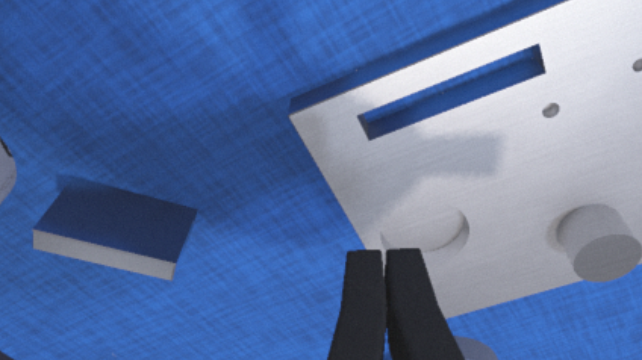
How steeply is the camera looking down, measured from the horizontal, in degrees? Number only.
55
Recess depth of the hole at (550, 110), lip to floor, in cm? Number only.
0.7
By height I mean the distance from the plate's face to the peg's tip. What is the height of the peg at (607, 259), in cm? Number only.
1.9
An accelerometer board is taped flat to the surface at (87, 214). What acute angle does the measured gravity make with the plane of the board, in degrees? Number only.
0
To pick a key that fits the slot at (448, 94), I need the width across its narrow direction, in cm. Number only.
1.2
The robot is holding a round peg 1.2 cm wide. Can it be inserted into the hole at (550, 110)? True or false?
False
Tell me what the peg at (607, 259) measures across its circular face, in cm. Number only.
2.7
